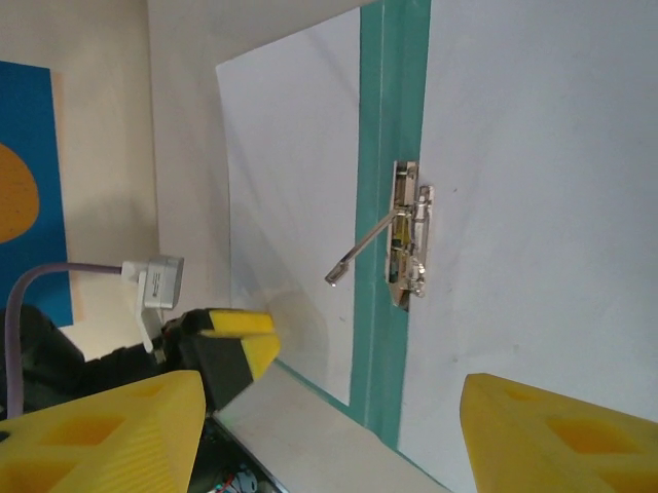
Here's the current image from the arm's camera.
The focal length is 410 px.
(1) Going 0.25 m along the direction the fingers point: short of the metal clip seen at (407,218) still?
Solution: No.
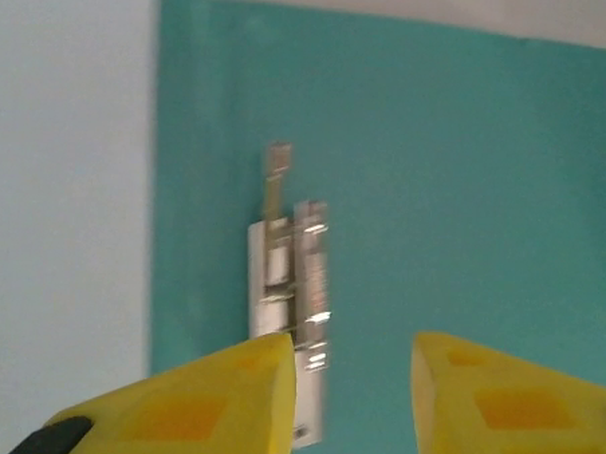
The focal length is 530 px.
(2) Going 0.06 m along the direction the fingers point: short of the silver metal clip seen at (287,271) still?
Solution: Yes.
